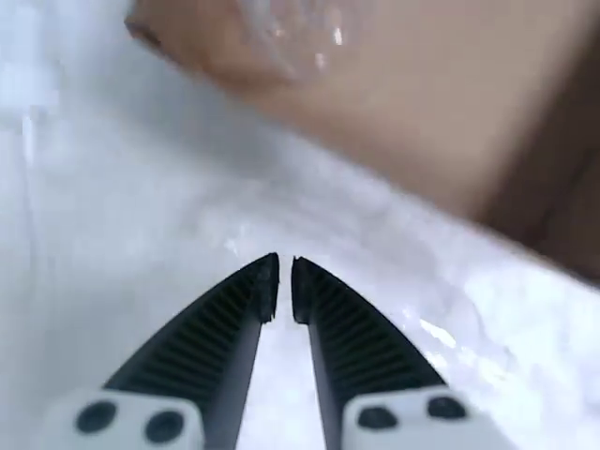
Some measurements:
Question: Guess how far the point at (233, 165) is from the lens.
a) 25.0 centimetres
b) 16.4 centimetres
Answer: b)

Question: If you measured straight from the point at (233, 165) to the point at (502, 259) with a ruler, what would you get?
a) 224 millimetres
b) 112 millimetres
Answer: b)

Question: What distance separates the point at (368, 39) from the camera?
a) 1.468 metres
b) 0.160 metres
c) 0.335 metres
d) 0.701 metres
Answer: b)

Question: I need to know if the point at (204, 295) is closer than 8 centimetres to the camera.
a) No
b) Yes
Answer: a)

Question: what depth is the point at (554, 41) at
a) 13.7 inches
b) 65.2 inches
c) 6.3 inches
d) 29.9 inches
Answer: c)

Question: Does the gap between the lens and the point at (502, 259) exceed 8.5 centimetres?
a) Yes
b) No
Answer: a)

